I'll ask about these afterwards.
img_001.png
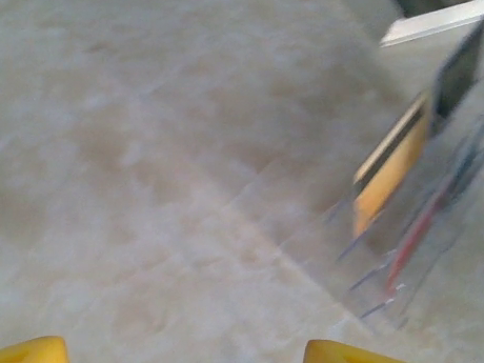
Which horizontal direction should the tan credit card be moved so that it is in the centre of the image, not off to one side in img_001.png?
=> left
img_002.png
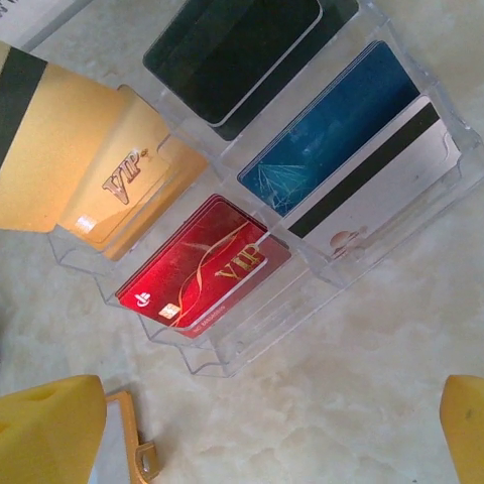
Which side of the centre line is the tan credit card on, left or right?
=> left
